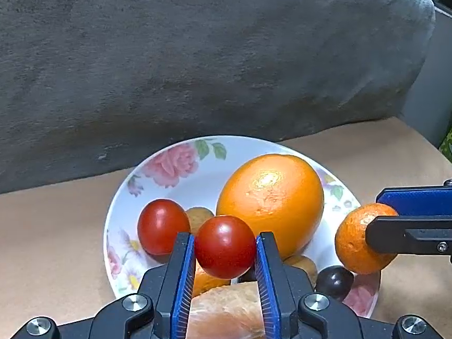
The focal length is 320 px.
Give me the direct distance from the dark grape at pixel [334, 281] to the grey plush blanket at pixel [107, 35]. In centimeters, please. Estimated: 19.9 cm.
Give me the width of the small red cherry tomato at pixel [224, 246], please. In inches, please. I'd estimate 0.9 in.
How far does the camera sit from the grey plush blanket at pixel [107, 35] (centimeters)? Roughly 17.1 cm.
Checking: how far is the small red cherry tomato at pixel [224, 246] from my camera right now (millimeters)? Around 113 mm.
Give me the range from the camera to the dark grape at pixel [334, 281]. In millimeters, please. 174 mm.
